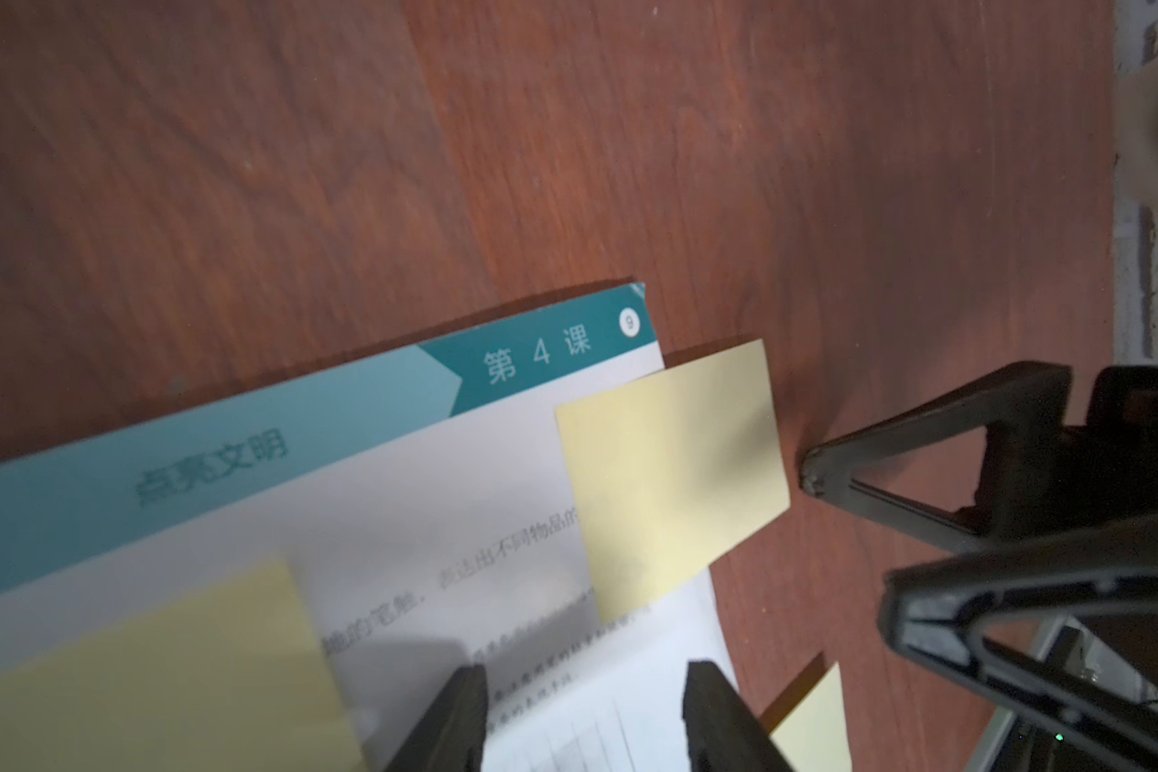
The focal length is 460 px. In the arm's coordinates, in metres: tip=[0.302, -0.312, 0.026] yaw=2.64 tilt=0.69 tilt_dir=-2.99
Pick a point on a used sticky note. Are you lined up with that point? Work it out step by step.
Used sticky note: pixel (811, 736)
Spot straight below the gripper: (562, 637)
Offset right in the picture ≈ 0.105 m
Offset up in the picture ≈ -0.069 m
Picture right, in the arm's axes = (cos(yaw), sin(yaw)) = (cos(2.64), sin(2.64)) = (-0.877, 0.481)
Picture up, in the arm's axes = (-sin(yaw), cos(yaw)) = (-0.481, -0.877)
Move = offset right × picture right + offset up × picture up = 0.105 × (-0.877, 0.481) + (-0.069) × (-0.481, -0.877) = (-0.059, 0.111) m
New position = tip + move = (0.302, -0.312) + (-0.059, 0.111) = (0.243, -0.201) m
Length of the move = √((-0.059)² + 0.111²) = 0.126 m
Lined up (within 0.02 m)? 0.126 ≥ 0.02, so no
